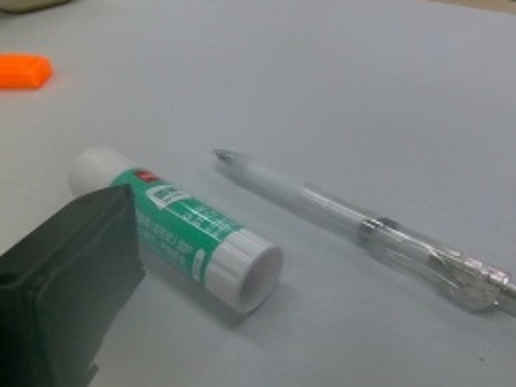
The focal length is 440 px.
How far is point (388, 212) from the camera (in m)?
0.186
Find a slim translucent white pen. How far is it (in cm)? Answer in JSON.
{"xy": [476, 285], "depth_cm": 15.1}
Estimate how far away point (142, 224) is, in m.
0.158
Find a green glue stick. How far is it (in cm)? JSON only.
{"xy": [204, 242], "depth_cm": 14.3}
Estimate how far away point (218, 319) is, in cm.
14.9
